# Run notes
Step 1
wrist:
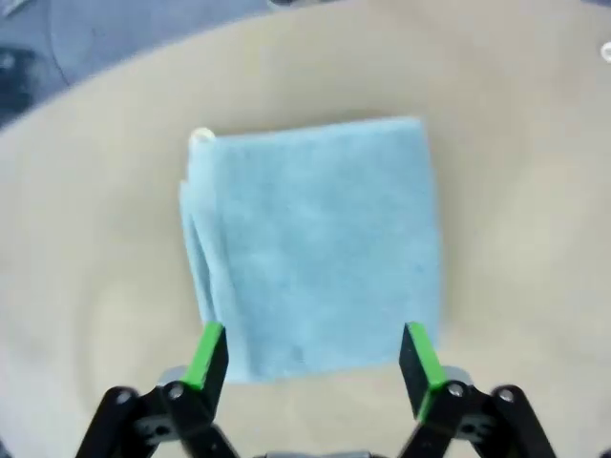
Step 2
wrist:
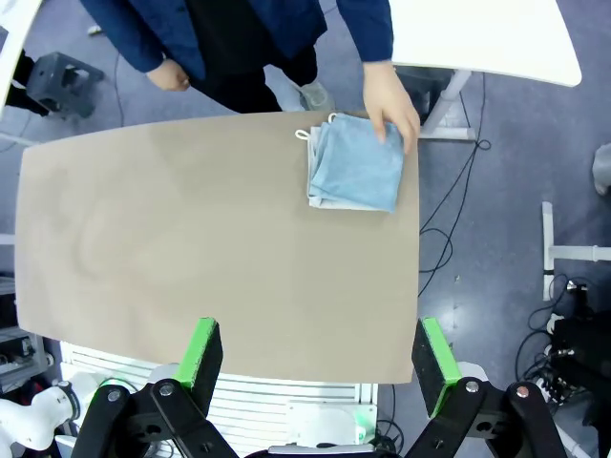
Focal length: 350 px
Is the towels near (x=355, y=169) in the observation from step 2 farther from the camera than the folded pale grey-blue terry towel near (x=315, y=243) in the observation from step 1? yes
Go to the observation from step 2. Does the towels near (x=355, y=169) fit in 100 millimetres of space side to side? no
